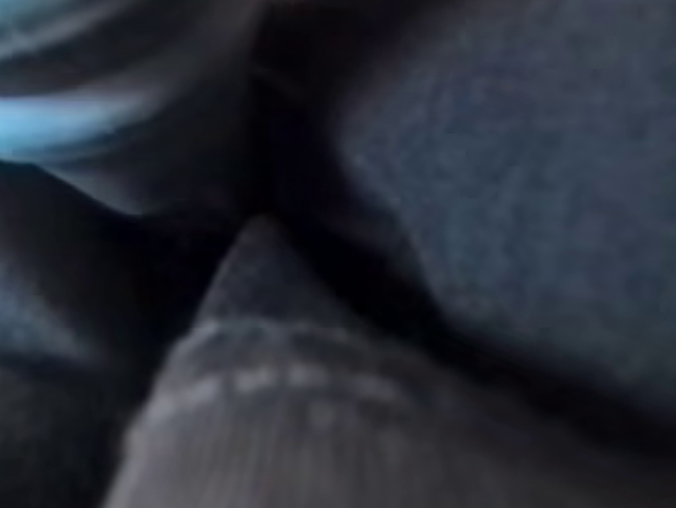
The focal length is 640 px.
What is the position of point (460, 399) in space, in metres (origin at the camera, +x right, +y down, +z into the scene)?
(0.013, 0.015, 0.073)

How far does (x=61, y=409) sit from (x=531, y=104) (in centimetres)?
5.5

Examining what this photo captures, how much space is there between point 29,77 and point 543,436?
0.063 metres

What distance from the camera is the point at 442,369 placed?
76 mm

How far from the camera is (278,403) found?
0.210 ft

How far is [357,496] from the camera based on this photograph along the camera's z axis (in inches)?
2.25

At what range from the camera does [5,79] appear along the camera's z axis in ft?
0.185

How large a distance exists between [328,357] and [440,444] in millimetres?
14

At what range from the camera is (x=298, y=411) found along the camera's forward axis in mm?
64

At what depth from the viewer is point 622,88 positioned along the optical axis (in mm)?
57

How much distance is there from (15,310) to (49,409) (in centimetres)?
1.1

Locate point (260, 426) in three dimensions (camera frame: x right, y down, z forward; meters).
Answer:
(-0.007, 0.016, 0.061)

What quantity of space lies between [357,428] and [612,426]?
27 mm

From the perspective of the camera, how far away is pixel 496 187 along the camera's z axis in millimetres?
67

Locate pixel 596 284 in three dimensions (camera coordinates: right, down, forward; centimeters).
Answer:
(2.5, 0.3, 6.8)

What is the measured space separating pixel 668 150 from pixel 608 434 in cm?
3.2

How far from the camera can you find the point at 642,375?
6.8cm

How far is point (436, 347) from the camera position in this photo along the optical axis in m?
0.078
